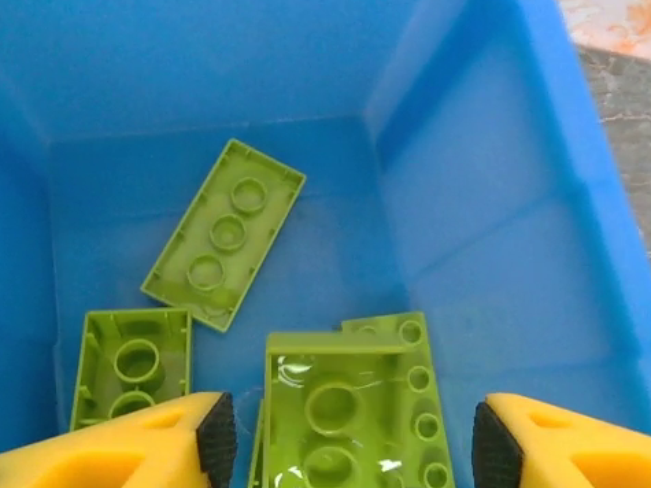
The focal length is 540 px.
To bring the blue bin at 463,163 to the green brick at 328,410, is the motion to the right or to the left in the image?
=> left
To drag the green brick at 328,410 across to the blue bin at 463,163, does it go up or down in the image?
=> up
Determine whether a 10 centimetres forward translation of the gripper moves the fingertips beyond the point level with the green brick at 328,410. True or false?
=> True
